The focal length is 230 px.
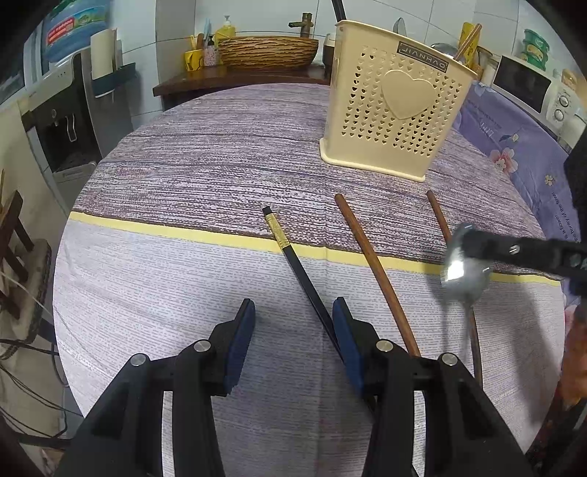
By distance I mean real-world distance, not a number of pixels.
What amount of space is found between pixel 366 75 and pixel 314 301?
0.189m

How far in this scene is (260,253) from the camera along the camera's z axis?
0.153m

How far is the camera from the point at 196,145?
0.236m

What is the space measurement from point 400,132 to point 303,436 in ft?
0.850

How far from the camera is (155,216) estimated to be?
6.44 inches

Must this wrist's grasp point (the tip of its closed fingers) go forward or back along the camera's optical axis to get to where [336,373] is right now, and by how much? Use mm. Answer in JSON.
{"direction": "back", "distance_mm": 22}

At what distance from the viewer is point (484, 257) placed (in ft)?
0.354

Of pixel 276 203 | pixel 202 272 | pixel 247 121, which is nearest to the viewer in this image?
pixel 202 272

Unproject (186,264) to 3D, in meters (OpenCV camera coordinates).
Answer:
(-0.073, 0.012, 0.141)

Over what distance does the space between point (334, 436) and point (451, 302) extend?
0.423ft

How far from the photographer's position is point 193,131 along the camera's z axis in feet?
0.854

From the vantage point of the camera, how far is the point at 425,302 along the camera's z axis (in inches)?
5.51

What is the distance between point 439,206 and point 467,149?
327mm

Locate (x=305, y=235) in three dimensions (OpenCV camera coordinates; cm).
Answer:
(0.8, -0.8, 16.6)

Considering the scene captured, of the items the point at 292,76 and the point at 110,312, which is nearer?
the point at 110,312

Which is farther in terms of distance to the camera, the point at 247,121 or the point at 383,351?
the point at 247,121

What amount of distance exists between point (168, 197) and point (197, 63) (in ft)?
3.148

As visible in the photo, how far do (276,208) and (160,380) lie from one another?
14.7cm

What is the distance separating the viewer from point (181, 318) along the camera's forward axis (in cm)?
11.8

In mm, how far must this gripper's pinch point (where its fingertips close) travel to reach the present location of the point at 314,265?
33

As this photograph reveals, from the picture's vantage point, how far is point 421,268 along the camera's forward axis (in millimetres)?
157

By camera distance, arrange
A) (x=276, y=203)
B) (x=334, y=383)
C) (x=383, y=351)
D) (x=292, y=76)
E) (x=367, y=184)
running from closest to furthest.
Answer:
1. (x=383, y=351)
2. (x=334, y=383)
3. (x=276, y=203)
4. (x=367, y=184)
5. (x=292, y=76)

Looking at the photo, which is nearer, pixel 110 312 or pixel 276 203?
pixel 110 312

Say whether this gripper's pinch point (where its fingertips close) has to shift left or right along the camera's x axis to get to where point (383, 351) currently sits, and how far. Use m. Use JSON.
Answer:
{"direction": "right", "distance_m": 0.033}

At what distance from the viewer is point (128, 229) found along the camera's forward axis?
15.2 cm

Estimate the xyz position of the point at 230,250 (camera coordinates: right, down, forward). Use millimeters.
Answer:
(-44, 3, 151)

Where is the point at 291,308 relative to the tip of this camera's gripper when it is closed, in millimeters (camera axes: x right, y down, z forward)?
(-1, 2, 0)
